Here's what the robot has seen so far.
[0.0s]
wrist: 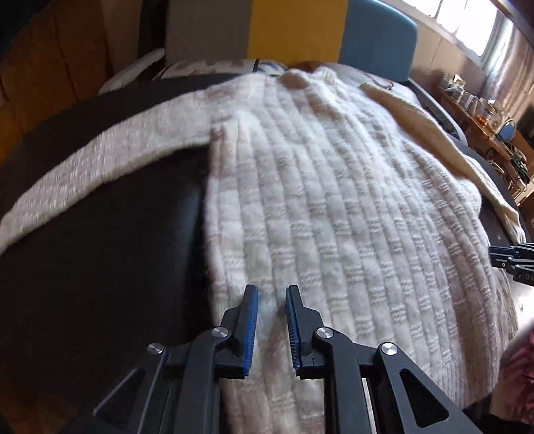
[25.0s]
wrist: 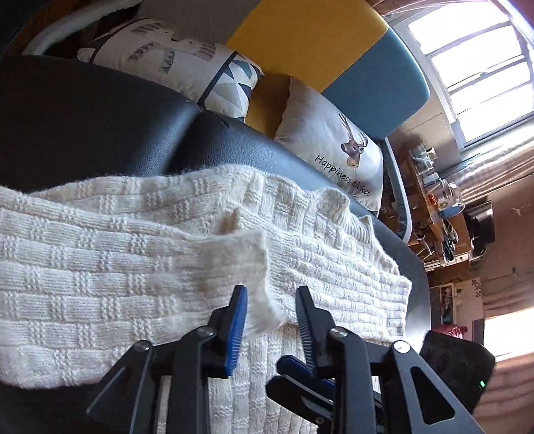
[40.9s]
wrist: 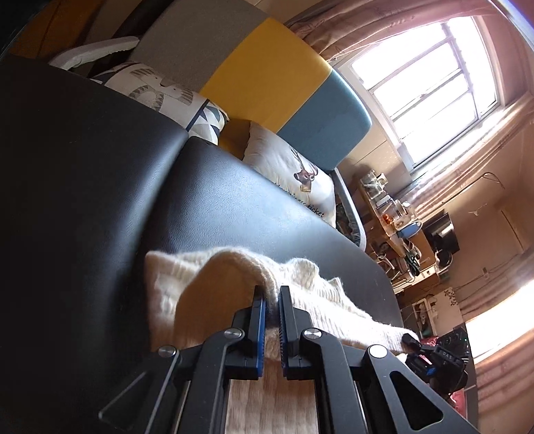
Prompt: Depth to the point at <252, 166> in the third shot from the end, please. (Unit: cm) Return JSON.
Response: {"answer_cm": 17.9}

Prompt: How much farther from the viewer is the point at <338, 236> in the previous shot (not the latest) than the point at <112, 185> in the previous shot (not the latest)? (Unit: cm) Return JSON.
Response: {"answer_cm": 13.5}

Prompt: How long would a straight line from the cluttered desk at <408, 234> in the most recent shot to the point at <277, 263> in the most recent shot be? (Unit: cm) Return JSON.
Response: {"answer_cm": 201.5}

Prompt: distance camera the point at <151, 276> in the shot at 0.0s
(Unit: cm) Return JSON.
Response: {"answer_cm": 13.8}

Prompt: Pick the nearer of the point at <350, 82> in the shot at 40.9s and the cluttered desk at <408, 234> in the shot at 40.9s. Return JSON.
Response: {"answer": "point at <350, 82> in the shot at 40.9s"}

